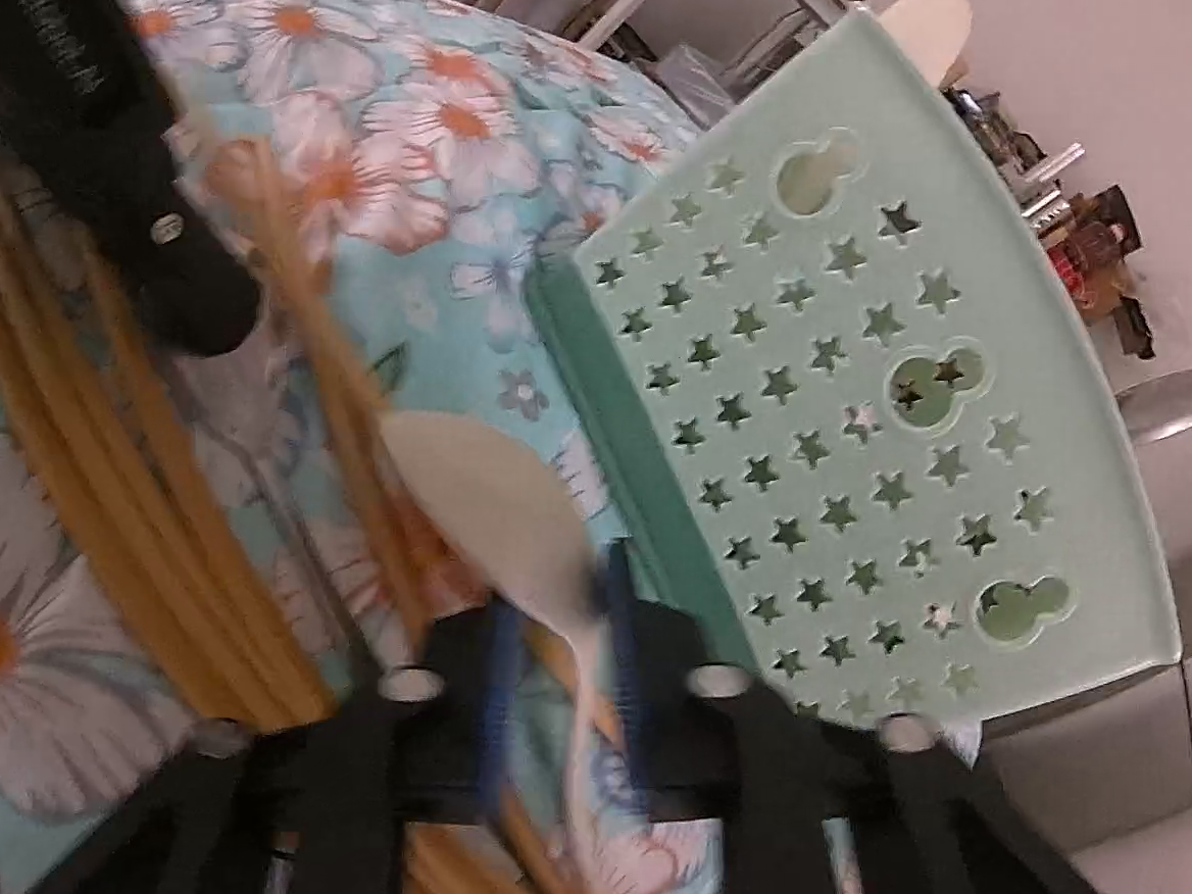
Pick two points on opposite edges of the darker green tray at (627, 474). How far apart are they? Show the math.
Actual size ≈ 2.0 cm
Opposite edges: (603, 481), (665, 454)
Size in pixels = √((665 − 603)² + (481 − 454)²) = 68 px
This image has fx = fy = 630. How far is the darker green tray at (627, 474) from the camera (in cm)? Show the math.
Distance from the camera = focal length × actual size / size in pixels = 630 × 2.0 / 68 = 18.5 cm
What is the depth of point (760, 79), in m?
1.604
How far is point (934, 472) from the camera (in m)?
0.130
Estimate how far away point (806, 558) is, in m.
0.158
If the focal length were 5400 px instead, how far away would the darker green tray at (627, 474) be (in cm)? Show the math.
Distance from the camera = focal length × actual size / size in pixels = 5400 × 2.0 / 68 = 158.8 cm
